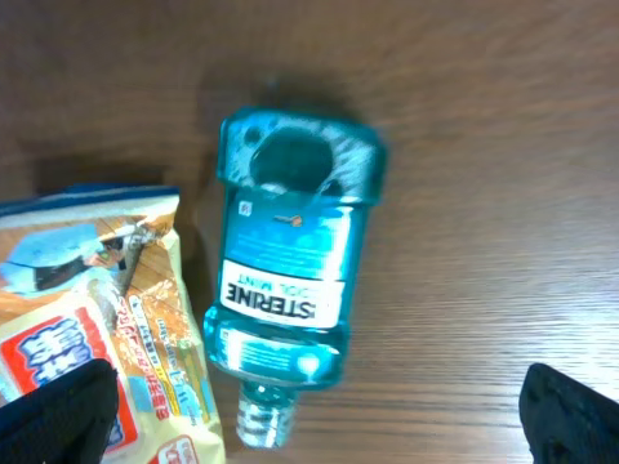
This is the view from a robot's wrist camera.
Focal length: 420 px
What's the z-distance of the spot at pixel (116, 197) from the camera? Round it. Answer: Approximately 0.20 meters.
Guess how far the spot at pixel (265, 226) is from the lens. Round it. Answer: Approximately 0.19 meters.
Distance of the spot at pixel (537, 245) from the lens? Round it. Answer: Approximately 0.20 meters.
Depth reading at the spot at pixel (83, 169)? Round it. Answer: Approximately 0.23 meters.
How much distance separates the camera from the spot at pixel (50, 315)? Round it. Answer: Approximately 0.20 meters.
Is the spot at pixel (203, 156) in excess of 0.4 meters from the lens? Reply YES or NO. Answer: NO.
